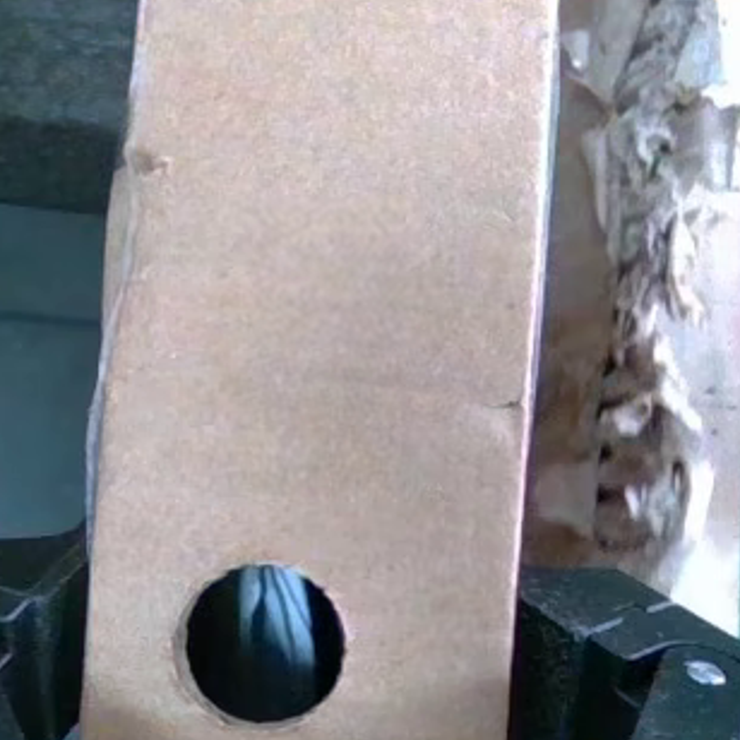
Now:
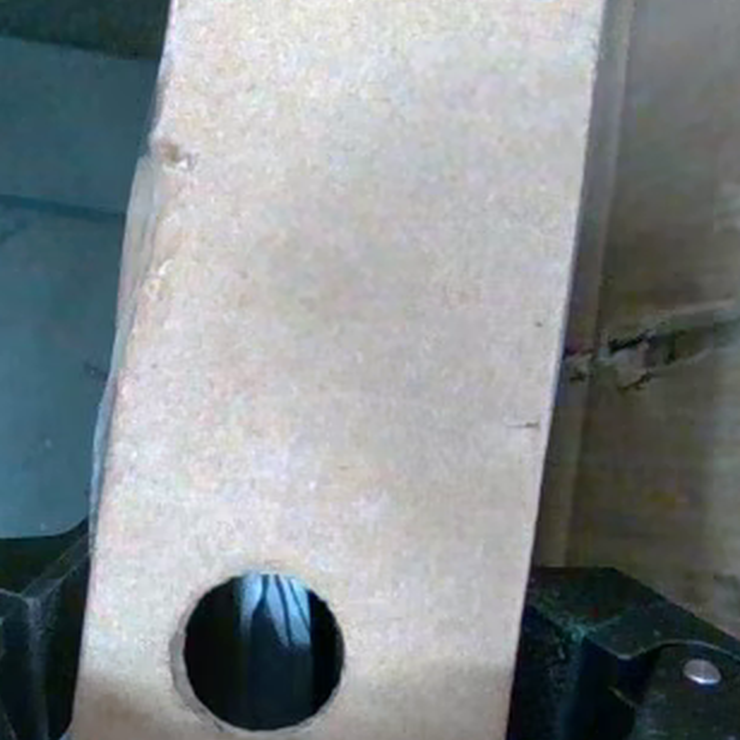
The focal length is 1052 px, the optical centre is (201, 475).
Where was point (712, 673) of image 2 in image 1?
on the gripper
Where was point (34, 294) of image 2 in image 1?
[52, 382]
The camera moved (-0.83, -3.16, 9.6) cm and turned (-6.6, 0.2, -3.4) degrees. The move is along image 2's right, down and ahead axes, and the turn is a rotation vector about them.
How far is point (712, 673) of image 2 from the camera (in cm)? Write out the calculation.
In image 1: it moves with the camera, so can't triangulate
Depth ≈ 10.8 cm
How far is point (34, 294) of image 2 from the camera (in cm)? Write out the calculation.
In image 1: (52, 382)
Lens distortion: small
Corrected for the turn = (52, 382) rotated by (6.6, -0.2, 3.4) degrees = (55, 249)
Shift in y = 249 − 294 = -45 px
Pixels from centre = 249 − 475 = -226 px
Depth = (focal length × move down − pixels from centre × move ahead) / shift = (1052 × (-3.16) − (-226) × 9.6) / (-45) = (-3324.32 − (-2169.6)) / (-45) = -1154.72 / (-45) = 25.7 cm
